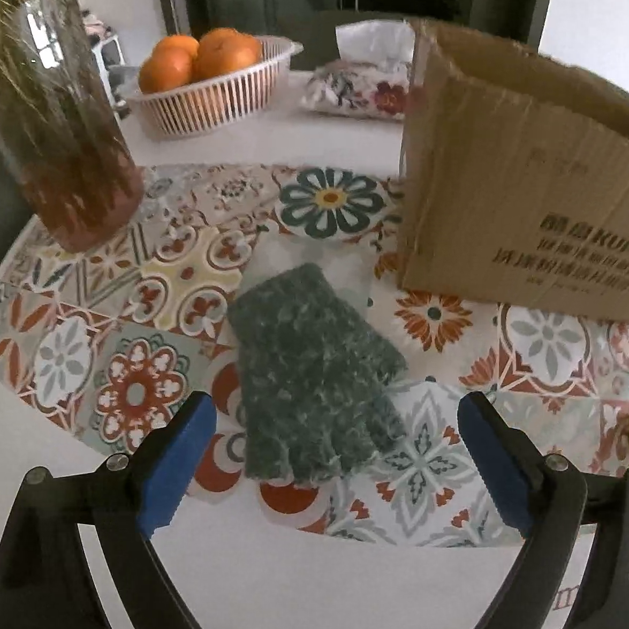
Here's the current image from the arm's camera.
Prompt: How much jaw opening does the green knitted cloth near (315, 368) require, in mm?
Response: Maybe 93 millimeters.

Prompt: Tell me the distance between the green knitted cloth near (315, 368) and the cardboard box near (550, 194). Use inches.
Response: 5.8 inches

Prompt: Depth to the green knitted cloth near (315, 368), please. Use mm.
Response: Somewhere near 167 millimeters.

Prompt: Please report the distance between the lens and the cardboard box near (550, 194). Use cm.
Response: 12.8 centimeters, roughly.

